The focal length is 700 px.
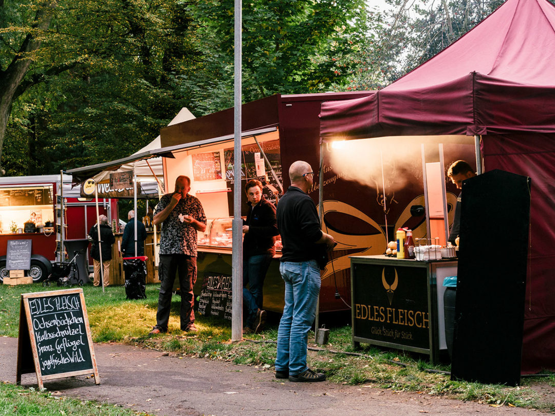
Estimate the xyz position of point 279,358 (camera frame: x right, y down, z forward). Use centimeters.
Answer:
(2, 148, 682)

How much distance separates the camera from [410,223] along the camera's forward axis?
398 inches

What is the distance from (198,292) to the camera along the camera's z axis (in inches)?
461

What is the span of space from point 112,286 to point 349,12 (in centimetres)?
938

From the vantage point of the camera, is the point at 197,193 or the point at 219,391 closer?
the point at 219,391

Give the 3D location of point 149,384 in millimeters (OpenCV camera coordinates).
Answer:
(-1237, 1716, 6692)

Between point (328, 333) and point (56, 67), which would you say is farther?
point (56, 67)

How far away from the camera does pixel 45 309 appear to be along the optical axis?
261 inches

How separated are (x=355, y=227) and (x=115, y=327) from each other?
391 centimetres

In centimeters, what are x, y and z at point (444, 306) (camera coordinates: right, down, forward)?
(163, 96, 687)

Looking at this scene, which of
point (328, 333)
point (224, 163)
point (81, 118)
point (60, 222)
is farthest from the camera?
point (81, 118)

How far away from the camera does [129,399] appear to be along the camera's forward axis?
6078mm

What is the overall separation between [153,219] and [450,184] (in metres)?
4.25

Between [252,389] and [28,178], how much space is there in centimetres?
1549

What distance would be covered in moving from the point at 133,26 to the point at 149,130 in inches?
146

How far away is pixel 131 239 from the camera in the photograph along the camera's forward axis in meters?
14.9

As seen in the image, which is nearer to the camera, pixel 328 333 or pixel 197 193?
pixel 328 333

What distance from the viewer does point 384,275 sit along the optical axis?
7.56m

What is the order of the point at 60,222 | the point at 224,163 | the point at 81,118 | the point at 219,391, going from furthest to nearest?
the point at 81,118
the point at 60,222
the point at 224,163
the point at 219,391

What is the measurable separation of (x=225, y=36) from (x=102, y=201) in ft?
20.2

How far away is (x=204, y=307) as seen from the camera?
11025 millimetres

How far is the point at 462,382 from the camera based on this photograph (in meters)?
6.10

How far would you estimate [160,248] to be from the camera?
9508 mm
